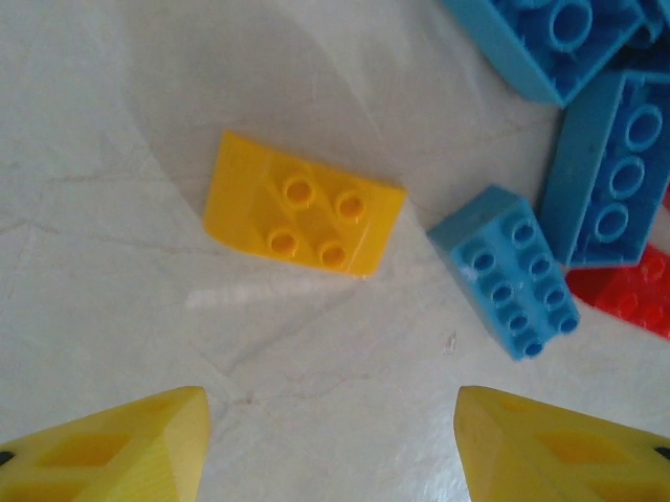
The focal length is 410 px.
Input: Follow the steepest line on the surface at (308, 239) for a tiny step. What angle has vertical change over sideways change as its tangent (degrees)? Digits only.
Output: 5
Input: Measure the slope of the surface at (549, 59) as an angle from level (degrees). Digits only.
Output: 5
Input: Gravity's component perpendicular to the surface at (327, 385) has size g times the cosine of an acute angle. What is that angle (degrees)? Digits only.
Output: 0
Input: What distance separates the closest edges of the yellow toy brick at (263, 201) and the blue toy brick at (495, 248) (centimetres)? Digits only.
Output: 2.1
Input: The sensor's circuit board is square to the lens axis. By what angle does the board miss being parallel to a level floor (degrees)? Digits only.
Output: 26
